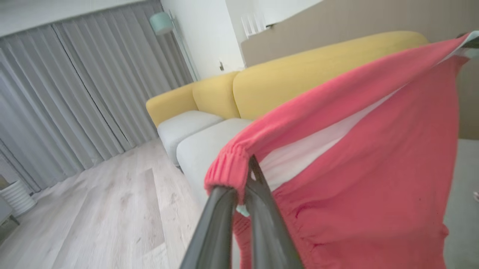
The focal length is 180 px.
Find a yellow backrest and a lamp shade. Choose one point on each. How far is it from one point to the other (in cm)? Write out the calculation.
Yellow backrest: at (275, 80), depth ~ 99.5 cm
Lamp shade: at (160, 21), depth ~ 243.7 cm
Difference in the image plane ~ 183.0 cm
Depth difference = 243.7 - 99.5 = 144.2 cm
Total distance = sqrt(difference in the image plane**2 + depth difference**2) = sqrt(183.0**2 + 144.2**2) = 233.0 cm
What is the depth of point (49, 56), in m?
2.357
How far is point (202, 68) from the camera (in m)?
2.653
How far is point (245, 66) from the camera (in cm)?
170.6
